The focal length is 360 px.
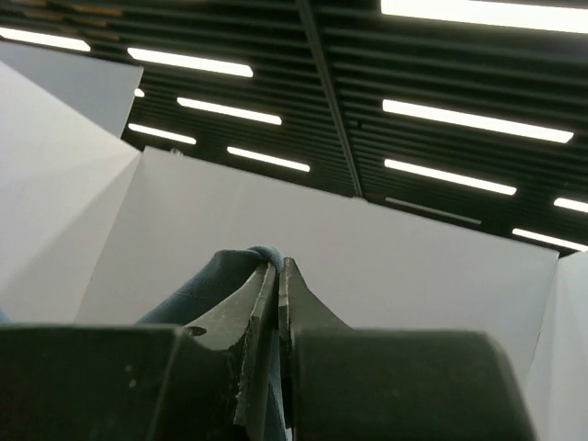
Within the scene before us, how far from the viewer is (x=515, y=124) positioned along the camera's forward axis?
7.351ft

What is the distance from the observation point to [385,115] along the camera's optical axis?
2.624m

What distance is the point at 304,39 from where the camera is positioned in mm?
2297

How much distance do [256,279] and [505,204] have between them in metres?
3.681

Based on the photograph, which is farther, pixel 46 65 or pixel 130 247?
pixel 46 65

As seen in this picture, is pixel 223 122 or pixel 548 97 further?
pixel 223 122

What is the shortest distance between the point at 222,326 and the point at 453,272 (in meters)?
0.884

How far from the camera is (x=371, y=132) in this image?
114.43 inches

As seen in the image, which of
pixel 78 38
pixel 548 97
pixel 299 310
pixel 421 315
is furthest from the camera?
pixel 78 38

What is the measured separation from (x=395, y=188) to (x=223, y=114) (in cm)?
187.7

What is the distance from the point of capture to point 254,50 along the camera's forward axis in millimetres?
2528

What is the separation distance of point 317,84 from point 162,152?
172.5 centimetres

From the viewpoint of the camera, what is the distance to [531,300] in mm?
803

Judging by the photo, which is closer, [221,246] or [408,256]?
[408,256]

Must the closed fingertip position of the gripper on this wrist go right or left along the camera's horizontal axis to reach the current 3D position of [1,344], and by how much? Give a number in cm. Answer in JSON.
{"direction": "left", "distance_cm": 2.0}

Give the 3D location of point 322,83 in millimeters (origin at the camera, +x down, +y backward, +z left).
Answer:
(-994, -2497, -193)

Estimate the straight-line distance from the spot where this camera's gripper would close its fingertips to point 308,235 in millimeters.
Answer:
833

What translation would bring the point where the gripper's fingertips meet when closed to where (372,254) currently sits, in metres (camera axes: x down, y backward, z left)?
(0.058, -0.774, -0.207)

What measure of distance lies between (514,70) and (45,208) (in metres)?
2.219

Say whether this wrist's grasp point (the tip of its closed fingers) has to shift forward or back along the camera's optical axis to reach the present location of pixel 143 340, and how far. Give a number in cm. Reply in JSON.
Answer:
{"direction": "back", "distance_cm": 11.7}

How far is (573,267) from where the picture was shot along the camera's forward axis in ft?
2.339

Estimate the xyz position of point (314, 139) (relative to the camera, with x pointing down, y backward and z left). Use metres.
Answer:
(-0.801, -3.325, -0.188)

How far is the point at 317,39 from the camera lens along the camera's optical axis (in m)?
2.168

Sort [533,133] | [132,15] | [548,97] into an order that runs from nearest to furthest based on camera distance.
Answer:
[548,97]
[533,133]
[132,15]

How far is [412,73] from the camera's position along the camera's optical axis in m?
2.173

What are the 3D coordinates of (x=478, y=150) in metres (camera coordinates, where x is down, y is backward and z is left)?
(-0.561, -2.647, -1.362)

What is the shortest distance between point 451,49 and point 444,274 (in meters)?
1.605
